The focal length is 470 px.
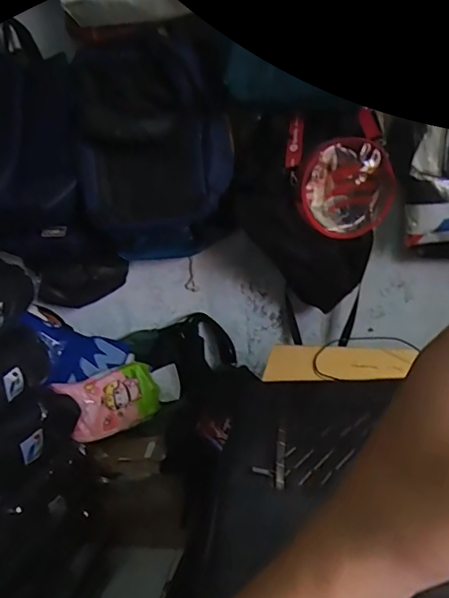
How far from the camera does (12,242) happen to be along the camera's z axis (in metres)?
1.224

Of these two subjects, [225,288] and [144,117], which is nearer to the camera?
[144,117]

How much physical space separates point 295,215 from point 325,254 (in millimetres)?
124

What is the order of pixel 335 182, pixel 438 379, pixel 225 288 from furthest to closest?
pixel 225 288 > pixel 335 182 > pixel 438 379

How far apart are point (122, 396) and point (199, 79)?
791 mm

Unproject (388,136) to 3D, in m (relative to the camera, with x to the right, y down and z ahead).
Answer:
(0.386, -0.383, 1.116)

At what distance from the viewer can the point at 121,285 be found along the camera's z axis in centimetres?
138.0

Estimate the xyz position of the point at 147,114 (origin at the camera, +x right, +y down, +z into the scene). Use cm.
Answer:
(-17.3, -41.6, 106.6)

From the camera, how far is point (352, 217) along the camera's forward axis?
1.060m

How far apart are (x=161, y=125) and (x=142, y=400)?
0.703 m

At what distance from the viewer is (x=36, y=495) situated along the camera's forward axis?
1016 millimetres

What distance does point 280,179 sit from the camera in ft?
3.345

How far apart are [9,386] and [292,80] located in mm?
854

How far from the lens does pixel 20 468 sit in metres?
0.988

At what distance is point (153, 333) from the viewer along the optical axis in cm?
145.4

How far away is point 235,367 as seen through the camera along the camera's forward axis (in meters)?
1.446

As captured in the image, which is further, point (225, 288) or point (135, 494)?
point (225, 288)

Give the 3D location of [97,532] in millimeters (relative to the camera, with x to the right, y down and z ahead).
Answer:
(-320, 589, 1190)

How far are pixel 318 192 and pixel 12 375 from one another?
75.5 cm

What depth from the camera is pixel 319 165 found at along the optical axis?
0.981 meters

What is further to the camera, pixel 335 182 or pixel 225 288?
pixel 225 288

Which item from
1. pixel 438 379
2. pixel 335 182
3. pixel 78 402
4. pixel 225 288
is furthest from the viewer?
pixel 225 288

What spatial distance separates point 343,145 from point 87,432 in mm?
895
